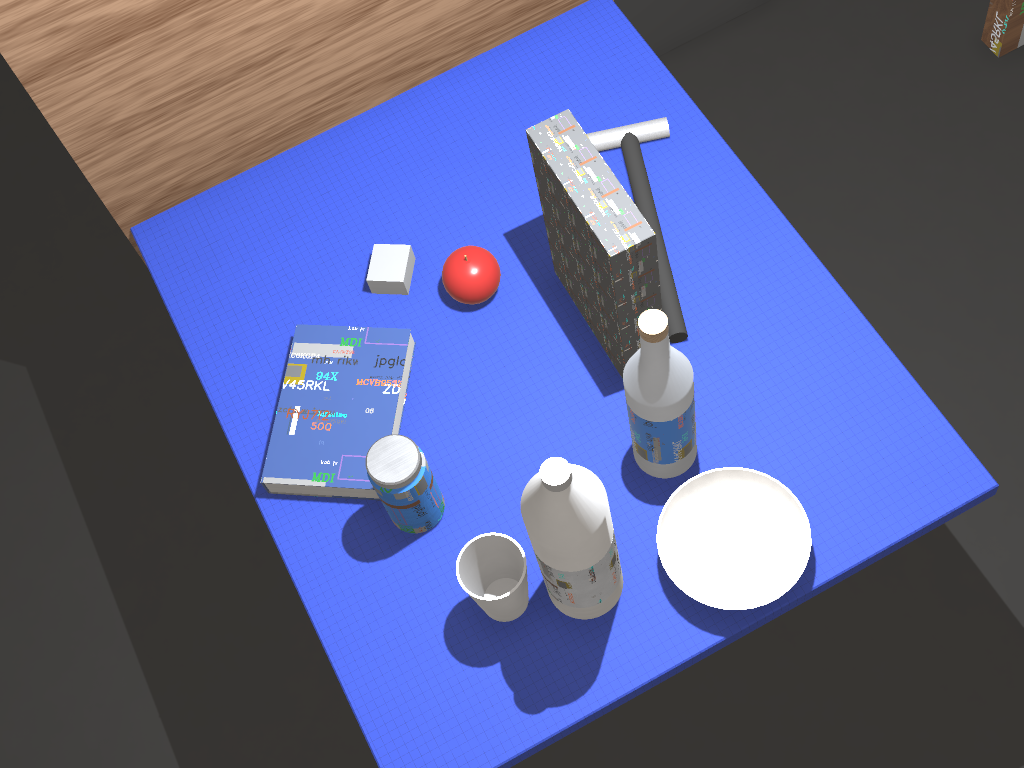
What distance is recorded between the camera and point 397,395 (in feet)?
5.513

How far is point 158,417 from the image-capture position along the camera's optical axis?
2511mm

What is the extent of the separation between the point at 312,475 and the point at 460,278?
30.8 cm

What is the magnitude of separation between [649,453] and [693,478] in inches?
2.27

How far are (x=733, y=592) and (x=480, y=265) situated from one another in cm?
51.5

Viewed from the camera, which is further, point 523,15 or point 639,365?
point 523,15

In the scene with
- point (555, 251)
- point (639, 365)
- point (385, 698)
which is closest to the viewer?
point (639, 365)

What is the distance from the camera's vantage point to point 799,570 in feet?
4.903

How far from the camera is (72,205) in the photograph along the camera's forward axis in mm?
2779

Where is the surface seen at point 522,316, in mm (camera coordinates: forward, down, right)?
(1748, -87, 13)

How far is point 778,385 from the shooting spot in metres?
1.651

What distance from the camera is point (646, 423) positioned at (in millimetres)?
1494

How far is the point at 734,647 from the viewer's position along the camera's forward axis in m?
2.159

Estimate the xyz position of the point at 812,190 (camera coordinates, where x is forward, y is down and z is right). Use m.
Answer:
(2.545, -0.362, 0.562)

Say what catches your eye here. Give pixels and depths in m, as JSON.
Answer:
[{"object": "book", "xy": [337, 409], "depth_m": 1.683}, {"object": "hammer", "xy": [647, 205], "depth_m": 1.771}]

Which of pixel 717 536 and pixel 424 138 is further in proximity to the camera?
pixel 424 138

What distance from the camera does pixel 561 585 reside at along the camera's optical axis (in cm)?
145.7

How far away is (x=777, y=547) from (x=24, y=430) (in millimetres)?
1568
